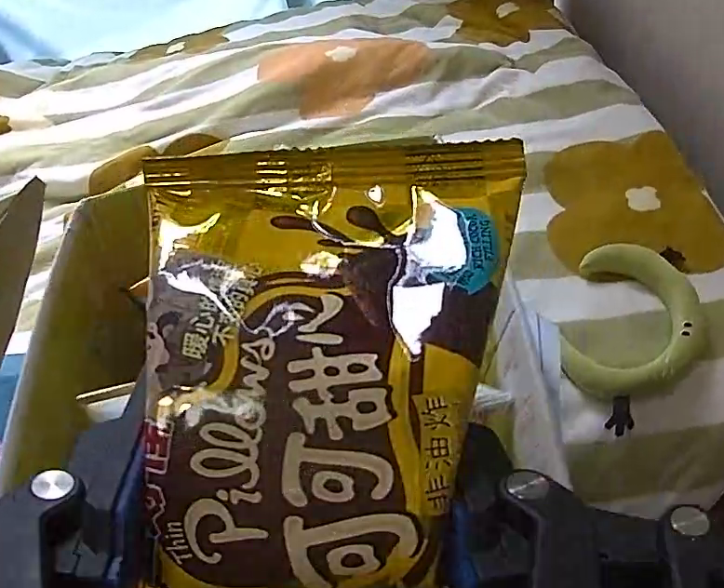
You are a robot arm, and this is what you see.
What's the camera-distance offset of pixel (616, 67) beyond pixel (695, 145)?
20 centimeters
What's the camera's distance to pixel (379, 335)?
9 centimeters
please estimate depth for the gold snack bag at (320, 395)
8 centimeters
What's the camera's distance to pixel (52, 482)?
7 centimeters
Tell me how far into the scene pixel (75, 365) sits, measured from the camera.
29 centimeters
what depth is pixel (640, 287) at
58 centimeters
How far off is the gold snack bag at (320, 395) from pixel (75, 365)?
26 centimeters
Does pixel (391, 273) lie beyond 4 centimeters of the camera? Reply YES or NO.
YES
